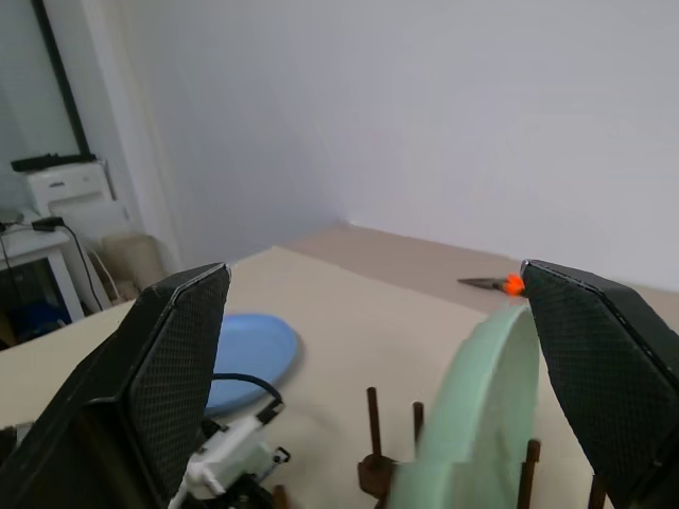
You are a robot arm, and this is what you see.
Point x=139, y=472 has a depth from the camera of 0.062 m.
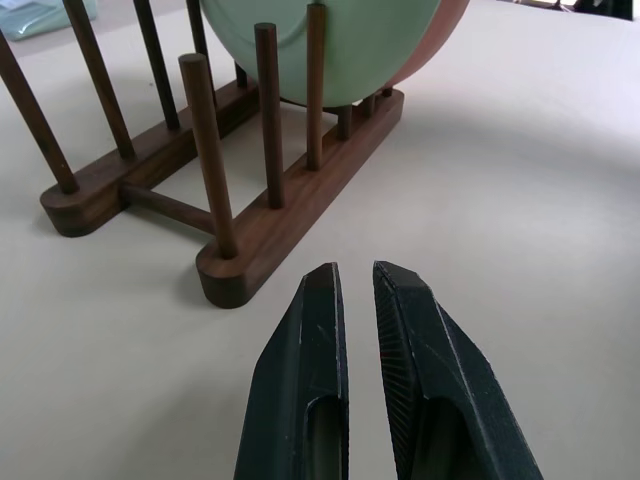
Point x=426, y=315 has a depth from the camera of 0.071 m.
